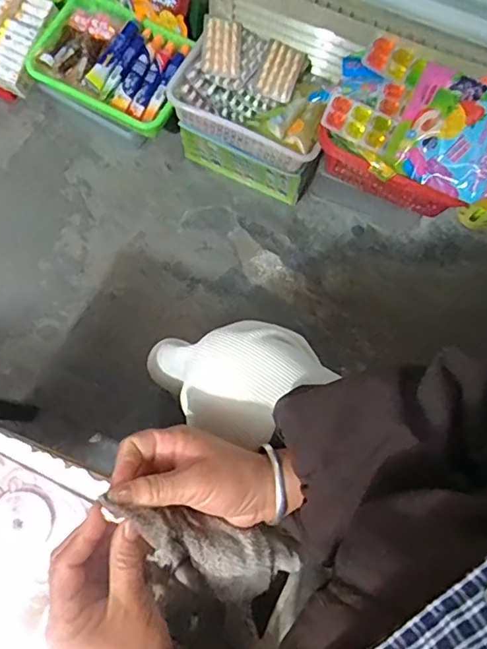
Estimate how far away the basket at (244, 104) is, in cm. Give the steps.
Opposite edges: (169, 83), (318, 154)
Actual size ≈ 28.5 cm
Apparent size = √((318 - 169)² + (154 - 83)²) = 165 px
Focal length ≈ 510 px
Depth = focal length · actual size / apparent size = 510 · 28.5 / 165 = 88.1 cm
